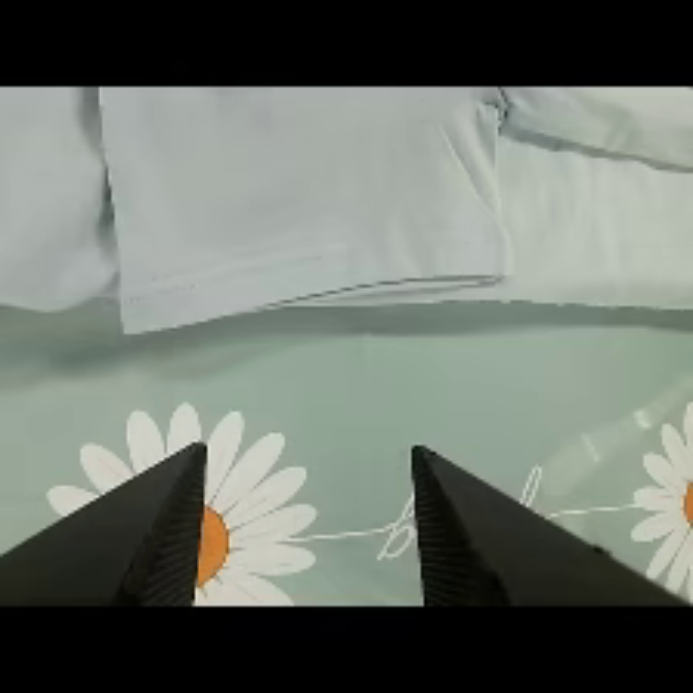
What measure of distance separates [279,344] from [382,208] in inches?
3.16

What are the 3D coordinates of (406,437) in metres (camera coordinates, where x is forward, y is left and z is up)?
(0.360, -0.041, -0.038)

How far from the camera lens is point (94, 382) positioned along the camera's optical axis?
0.30m

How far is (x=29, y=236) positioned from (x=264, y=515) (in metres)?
0.15

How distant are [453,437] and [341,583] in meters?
0.09

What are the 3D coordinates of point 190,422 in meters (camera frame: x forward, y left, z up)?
(0.314, 0.056, -0.027)

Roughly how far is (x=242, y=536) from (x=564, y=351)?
0.644 feet

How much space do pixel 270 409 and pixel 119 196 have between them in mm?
110

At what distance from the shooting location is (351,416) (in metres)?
0.35

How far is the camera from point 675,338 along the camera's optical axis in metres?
0.43

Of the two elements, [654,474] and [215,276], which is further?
[654,474]

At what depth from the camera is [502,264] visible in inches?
14.78

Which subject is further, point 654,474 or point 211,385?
point 654,474

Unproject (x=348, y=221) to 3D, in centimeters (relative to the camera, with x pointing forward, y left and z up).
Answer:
(33.8, -1.2, 6.3)

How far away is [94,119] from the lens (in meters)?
0.29

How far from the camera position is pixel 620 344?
0.41 metres

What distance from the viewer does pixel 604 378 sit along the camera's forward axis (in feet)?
1.34

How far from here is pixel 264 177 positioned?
320 mm

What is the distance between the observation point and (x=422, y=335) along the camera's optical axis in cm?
35.9

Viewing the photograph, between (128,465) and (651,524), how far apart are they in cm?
30.6
